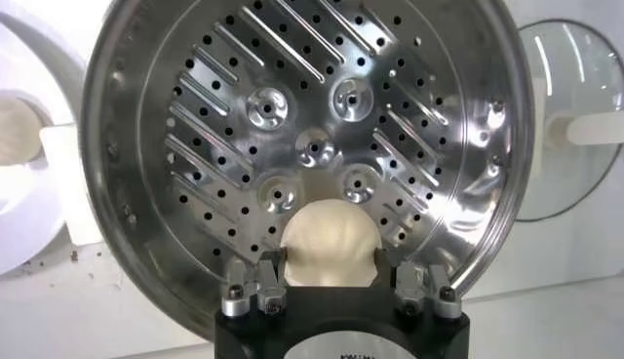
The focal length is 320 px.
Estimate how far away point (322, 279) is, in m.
0.233
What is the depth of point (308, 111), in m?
0.266
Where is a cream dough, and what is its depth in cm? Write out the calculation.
Pixel: (330, 238)
Opposite edges: (281, 242), (380, 242)
Span in the image = 380 − 281 = 99 px
Real span ≈ 7.5 cm
Distance = focal length × real span / span in the image = 320 × 7.5 / 99 = 24.2 cm
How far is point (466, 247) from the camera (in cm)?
24.9
